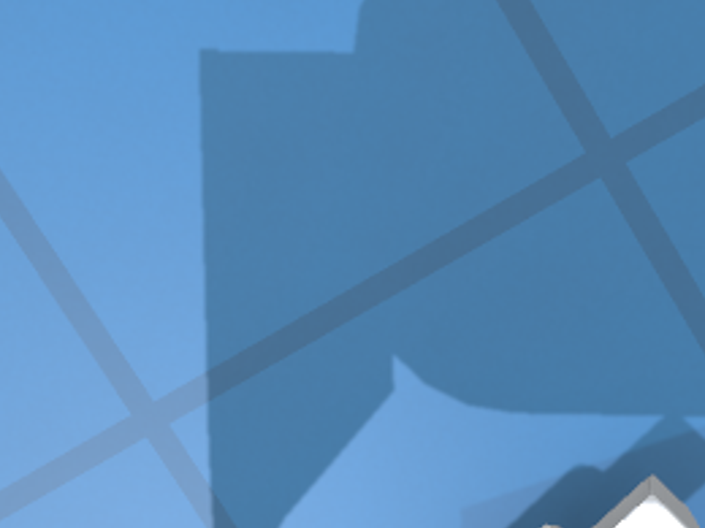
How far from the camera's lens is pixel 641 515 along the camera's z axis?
13.9 cm

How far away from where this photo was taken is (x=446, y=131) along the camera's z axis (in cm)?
14.2

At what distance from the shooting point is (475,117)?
14.1 centimetres

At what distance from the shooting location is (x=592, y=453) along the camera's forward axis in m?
0.148

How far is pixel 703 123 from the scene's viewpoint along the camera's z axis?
0.138m

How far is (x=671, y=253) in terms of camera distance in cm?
14.2
